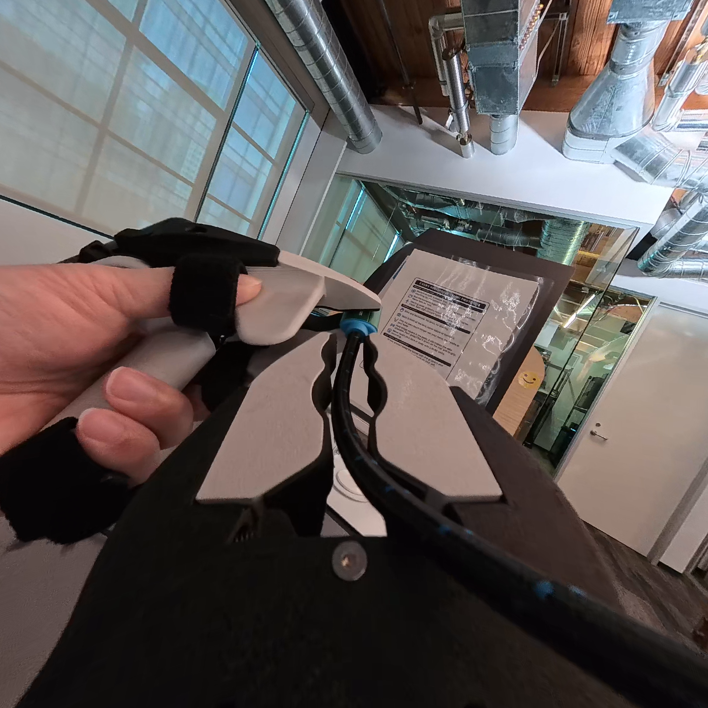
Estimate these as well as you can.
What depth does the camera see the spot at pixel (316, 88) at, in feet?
10.3 feet
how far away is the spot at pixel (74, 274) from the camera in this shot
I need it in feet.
0.3 feet
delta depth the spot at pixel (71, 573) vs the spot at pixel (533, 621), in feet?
0.6 feet
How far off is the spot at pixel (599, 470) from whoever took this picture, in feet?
10.3 feet
